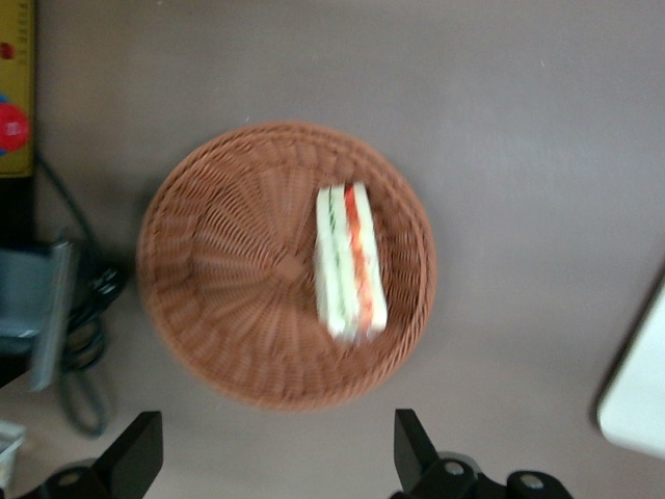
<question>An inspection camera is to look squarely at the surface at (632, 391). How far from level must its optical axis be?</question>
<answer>89°.</answer>
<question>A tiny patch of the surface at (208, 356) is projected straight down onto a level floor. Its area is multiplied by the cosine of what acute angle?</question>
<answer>49°.</answer>
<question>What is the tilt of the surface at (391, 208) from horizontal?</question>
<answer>58°.</answer>
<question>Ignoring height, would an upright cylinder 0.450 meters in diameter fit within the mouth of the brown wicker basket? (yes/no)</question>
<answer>No.</answer>
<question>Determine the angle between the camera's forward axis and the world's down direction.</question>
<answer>12°.</answer>
